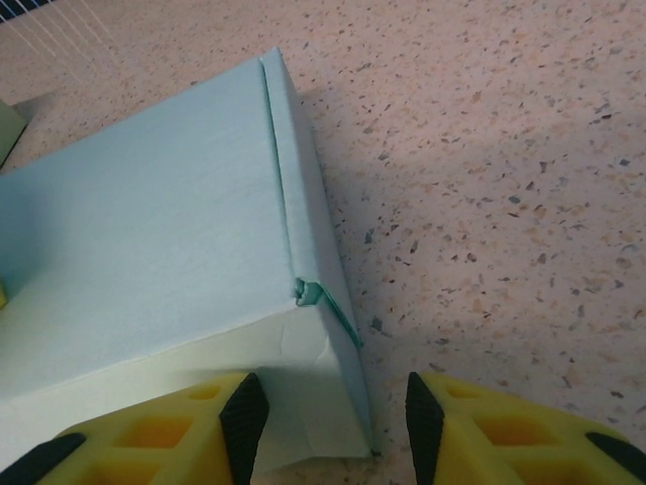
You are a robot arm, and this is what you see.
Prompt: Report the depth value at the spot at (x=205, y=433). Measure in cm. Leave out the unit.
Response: 6.3

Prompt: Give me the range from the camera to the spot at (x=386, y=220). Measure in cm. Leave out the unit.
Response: 13.7

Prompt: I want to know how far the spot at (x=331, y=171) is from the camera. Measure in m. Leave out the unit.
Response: 0.158

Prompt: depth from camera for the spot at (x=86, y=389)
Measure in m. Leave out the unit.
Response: 0.094

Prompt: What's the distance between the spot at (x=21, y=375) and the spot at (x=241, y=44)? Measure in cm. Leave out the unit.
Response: 21.2

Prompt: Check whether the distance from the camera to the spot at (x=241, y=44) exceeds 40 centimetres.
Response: No.

